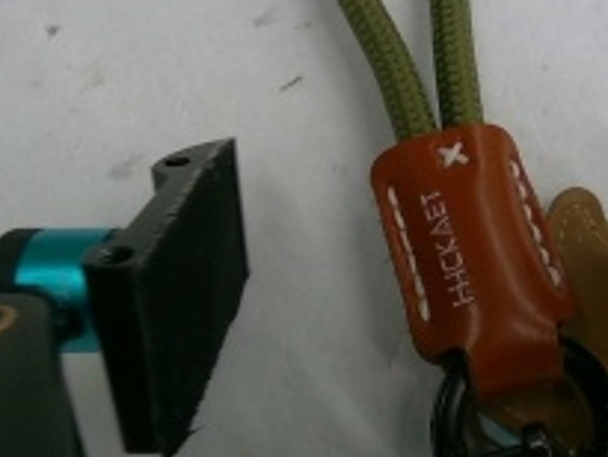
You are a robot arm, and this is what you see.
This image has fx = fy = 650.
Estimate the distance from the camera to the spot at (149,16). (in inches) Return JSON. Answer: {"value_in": 4.8}
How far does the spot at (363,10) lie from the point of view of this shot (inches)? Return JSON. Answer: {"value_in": 4.5}
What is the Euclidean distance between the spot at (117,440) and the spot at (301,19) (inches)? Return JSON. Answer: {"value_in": 3.1}
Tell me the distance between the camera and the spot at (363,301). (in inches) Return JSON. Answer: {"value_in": 4.1}
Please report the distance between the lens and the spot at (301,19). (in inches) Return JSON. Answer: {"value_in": 4.8}
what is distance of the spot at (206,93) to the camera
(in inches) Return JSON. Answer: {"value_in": 4.6}
